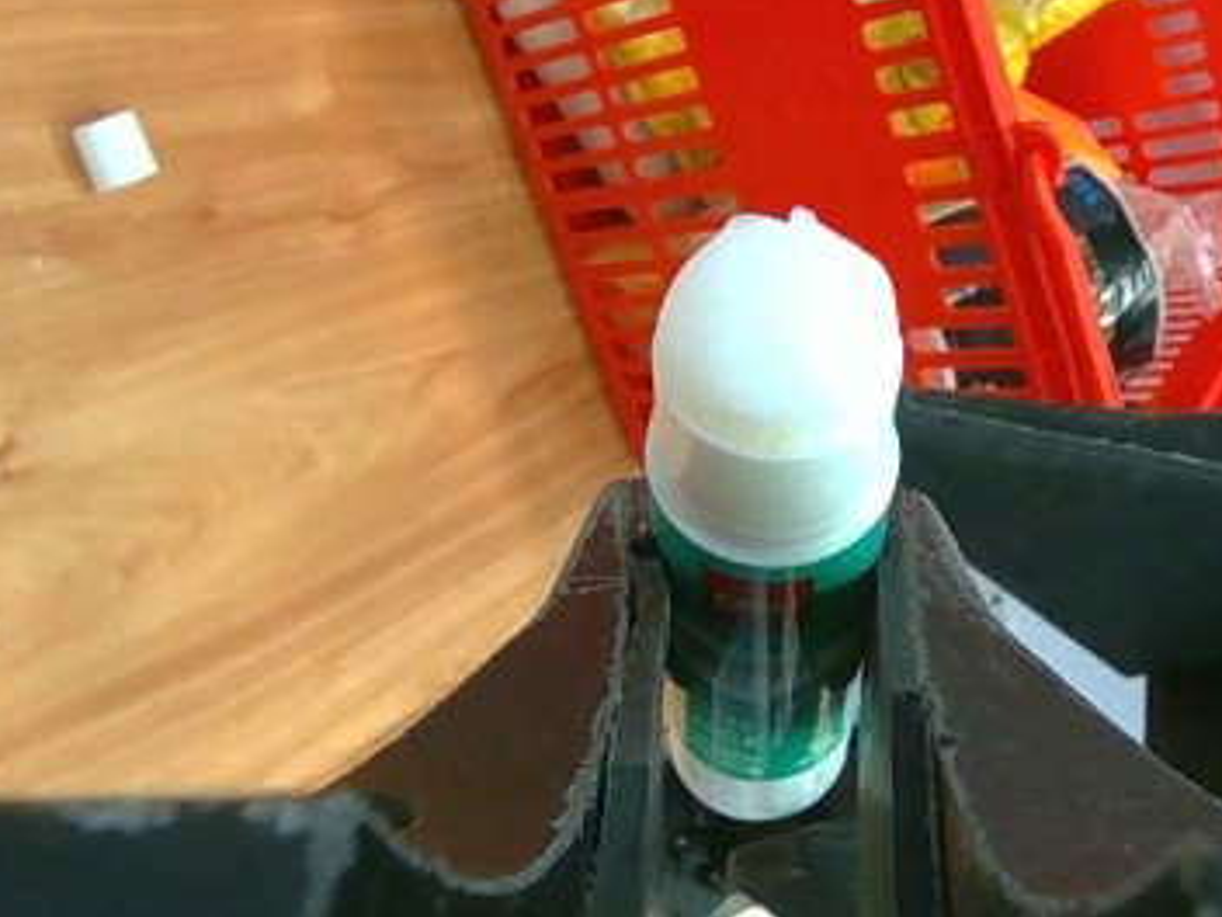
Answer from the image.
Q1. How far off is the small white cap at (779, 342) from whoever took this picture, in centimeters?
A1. 10.0 cm.

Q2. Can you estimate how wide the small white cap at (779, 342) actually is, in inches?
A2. 0.7 in.

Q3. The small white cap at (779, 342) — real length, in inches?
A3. 1.0 in.

